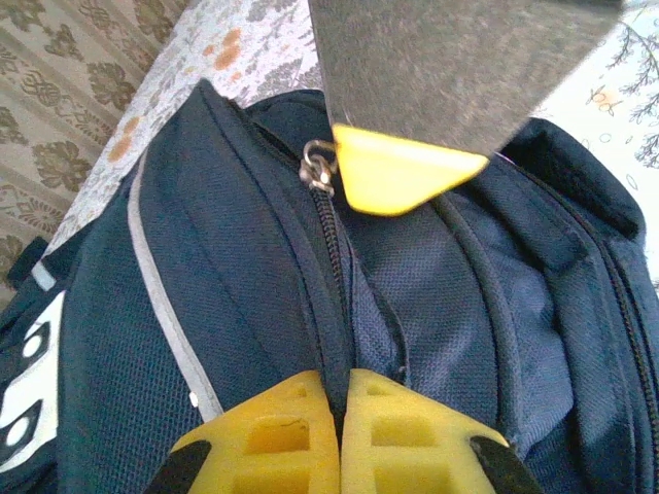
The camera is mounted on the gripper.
left or right from the jaws to the large dark navy fabric backpack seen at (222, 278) - Left.
the zip slider from fingertips, gripper axes - Left 0.01 metres, then up 0.04 metres, then forward 0.04 metres.
tool-frame up/down offset to the large dark navy fabric backpack - Up 0.01 metres.
